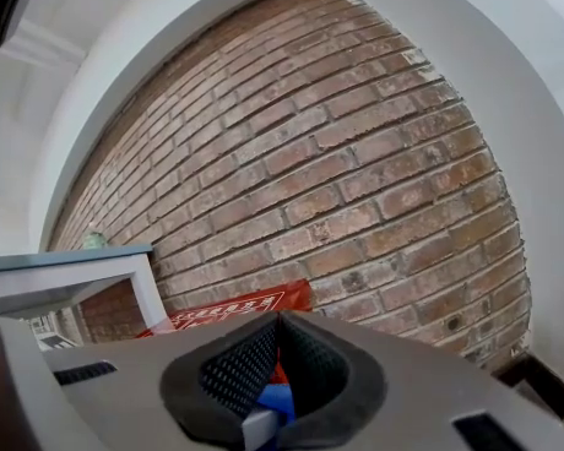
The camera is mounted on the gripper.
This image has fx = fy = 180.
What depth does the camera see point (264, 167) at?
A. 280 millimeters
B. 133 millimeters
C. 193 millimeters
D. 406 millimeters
D.
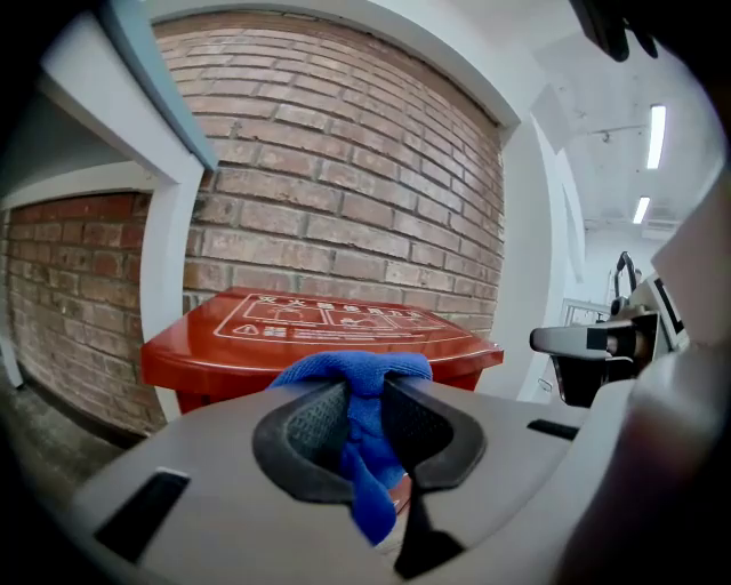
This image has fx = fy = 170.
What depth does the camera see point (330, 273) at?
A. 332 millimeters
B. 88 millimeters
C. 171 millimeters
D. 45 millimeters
A.
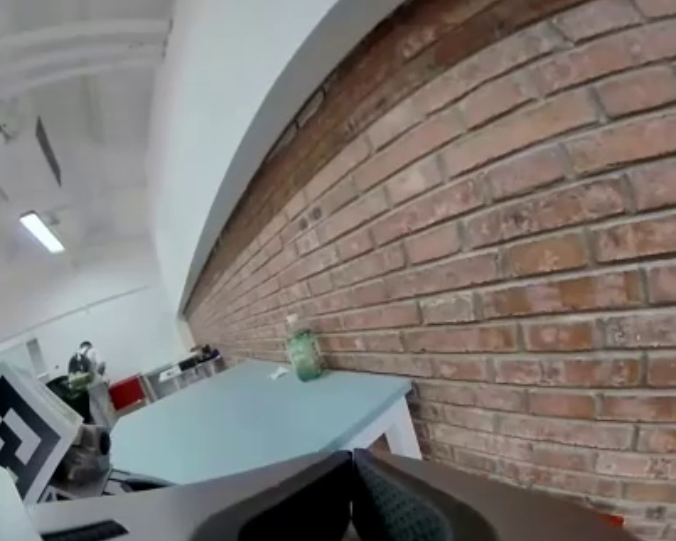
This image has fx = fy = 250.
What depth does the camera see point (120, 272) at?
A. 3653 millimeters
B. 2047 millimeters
A.
